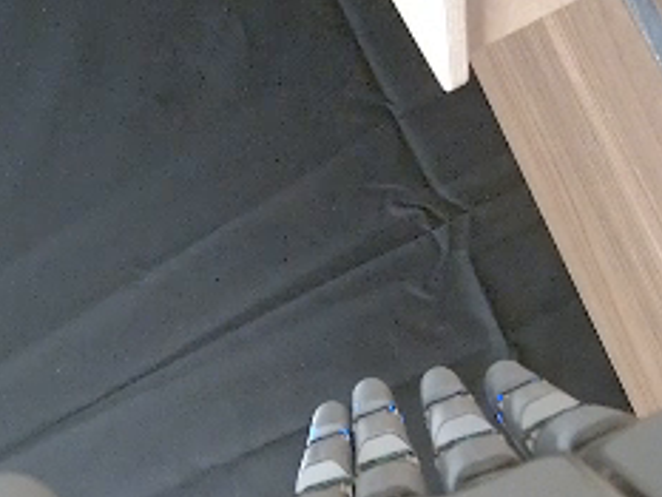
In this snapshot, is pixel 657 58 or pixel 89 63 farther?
pixel 89 63

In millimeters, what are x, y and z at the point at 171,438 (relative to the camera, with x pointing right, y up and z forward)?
(-149, -164, 564)

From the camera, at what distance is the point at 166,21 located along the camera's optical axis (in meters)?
0.678

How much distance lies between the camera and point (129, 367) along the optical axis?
587 millimetres

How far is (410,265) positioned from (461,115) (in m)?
0.135

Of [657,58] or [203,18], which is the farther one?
[203,18]

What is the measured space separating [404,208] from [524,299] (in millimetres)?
128

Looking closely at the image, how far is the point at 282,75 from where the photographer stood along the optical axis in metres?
0.640

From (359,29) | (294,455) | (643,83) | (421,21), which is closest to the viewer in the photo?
(421,21)

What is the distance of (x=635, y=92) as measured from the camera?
364 mm

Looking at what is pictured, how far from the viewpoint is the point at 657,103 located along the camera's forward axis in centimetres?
34.4

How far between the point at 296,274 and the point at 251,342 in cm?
7.2

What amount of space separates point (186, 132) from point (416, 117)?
22.5cm

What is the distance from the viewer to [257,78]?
644 mm

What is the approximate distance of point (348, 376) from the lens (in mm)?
556

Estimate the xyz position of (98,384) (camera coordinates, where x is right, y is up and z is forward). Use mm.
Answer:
(-226, -122, 587)

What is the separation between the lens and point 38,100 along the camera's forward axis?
2.227 ft

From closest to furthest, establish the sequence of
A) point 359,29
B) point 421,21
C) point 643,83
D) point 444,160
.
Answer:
1. point 421,21
2. point 643,83
3. point 444,160
4. point 359,29

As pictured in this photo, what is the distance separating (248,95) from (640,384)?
422 mm

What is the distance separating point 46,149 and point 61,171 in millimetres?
30

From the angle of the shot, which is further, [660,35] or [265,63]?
[265,63]

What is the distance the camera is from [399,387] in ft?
1.796

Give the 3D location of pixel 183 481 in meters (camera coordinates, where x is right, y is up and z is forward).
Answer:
(-0.137, -0.197, 0.552)
